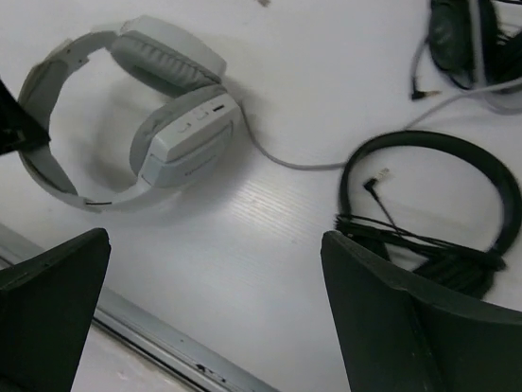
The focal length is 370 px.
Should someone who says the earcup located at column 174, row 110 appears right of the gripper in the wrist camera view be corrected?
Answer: yes
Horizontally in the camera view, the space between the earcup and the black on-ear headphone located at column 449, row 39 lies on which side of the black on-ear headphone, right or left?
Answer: left
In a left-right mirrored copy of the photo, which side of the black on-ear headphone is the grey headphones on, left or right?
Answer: right
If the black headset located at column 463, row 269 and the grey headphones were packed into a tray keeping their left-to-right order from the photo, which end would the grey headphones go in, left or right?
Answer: left
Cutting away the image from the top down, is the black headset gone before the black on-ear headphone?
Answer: no
